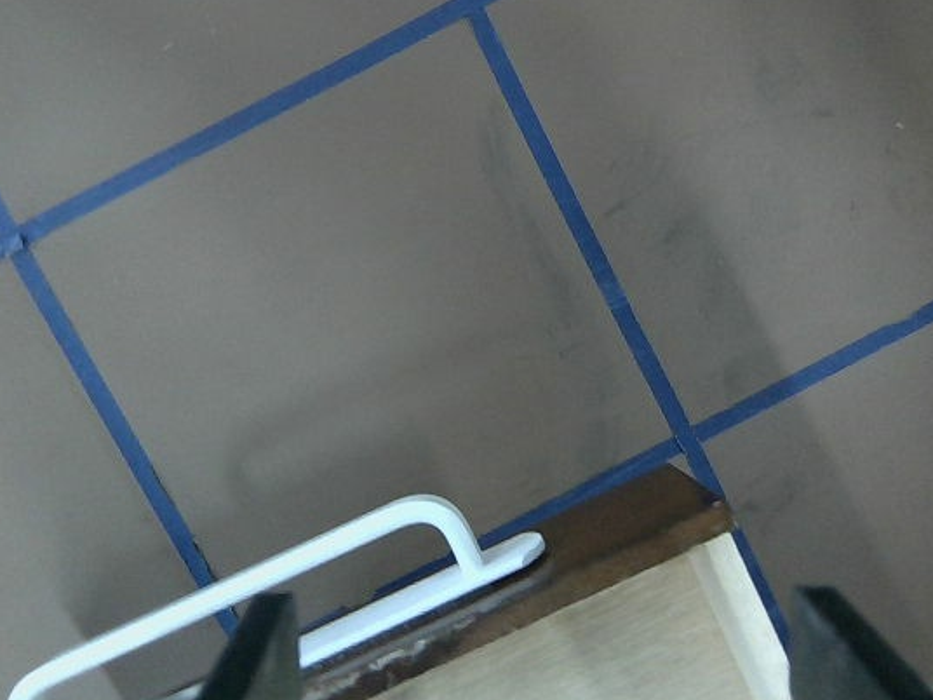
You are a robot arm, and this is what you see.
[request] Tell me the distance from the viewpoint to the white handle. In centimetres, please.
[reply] 26.1
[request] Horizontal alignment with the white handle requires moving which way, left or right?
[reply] left
